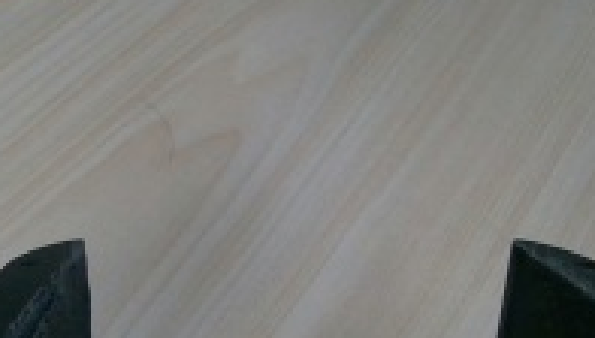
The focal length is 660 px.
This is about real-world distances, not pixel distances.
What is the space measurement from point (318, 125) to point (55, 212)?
0.289ft

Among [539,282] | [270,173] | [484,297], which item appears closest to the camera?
[539,282]

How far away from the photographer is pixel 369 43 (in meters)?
0.247

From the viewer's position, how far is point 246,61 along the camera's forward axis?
0.236m

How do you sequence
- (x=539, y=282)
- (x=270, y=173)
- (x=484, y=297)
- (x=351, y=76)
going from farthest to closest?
(x=351, y=76) → (x=270, y=173) → (x=484, y=297) → (x=539, y=282)

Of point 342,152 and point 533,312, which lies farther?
point 342,152

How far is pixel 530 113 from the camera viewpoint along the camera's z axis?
232 millimetres

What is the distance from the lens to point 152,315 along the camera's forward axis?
6.72 inches

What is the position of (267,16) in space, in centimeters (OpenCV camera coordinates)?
(-1.2, -5.6, 25.2)

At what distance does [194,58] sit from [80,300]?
0.504ft

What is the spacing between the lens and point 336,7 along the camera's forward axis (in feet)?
0.849

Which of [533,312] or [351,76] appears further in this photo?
[351,76]

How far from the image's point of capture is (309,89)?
230 millimetres

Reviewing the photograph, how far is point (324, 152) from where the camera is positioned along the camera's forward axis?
213 mm

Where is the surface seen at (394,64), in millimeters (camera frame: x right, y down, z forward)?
(33, -36, 241)

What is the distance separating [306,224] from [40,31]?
0.124m

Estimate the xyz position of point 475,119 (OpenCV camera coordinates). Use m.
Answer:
(0.059, -0.016, 0.227)

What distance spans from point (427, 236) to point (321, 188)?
35mm

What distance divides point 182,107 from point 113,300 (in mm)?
74

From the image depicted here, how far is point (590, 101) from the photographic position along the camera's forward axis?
238 millimetres

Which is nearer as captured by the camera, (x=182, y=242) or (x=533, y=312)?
(x=533, y=312)

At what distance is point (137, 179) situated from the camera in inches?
7.83

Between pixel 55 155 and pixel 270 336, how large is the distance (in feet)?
0.295
